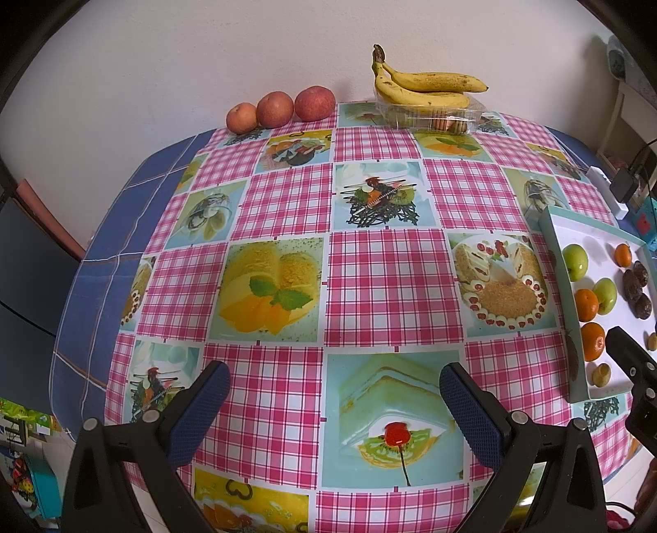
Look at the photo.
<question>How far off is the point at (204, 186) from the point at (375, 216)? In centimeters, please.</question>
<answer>28.0</answer>
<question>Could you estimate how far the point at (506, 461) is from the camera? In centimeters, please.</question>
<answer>4.4</answer>
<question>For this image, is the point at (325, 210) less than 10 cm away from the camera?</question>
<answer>No</answer>
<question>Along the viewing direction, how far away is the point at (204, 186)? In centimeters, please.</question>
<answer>34.4</answer>
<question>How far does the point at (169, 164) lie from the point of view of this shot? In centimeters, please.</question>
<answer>43.1</answer>
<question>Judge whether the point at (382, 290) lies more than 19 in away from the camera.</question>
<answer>No</answer>
